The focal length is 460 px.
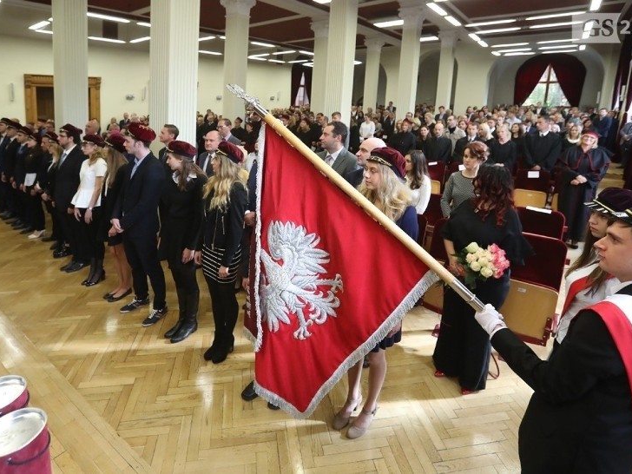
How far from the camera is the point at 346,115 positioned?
34.2ft

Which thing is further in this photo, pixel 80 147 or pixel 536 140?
pixel 536 140

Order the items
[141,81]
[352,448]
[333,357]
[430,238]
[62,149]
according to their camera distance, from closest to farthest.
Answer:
[333,357], [352,448], [430,238], [62,149], [141,81]

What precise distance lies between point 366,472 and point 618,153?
1413 cm

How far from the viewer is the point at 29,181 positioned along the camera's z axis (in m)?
6.38

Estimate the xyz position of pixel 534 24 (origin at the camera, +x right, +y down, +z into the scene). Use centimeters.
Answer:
(723, -703, 1528)

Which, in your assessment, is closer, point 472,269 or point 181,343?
point 472,269

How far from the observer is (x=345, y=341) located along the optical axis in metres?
1.95

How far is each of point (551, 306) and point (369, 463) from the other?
5.61 feet

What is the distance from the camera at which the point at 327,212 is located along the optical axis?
1.87 meters

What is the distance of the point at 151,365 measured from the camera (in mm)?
3427

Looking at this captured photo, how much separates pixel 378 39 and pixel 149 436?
1624cm

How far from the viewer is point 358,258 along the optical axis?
184 cm

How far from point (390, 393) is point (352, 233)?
1791 millimetres

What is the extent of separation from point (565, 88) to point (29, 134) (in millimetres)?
24881

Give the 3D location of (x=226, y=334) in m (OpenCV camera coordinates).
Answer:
(-0.69, 0.75, 3.52)

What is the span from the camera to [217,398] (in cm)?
304

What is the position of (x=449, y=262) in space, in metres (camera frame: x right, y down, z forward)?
(0.97, 0.19, 3.37)

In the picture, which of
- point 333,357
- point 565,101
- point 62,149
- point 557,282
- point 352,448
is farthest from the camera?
point 565,101

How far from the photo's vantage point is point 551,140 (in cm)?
808

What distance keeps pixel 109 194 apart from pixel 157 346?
1518 millimetres

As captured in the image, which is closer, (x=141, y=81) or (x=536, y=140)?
(x=536, y=140)

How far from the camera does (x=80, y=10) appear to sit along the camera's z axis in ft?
25.5
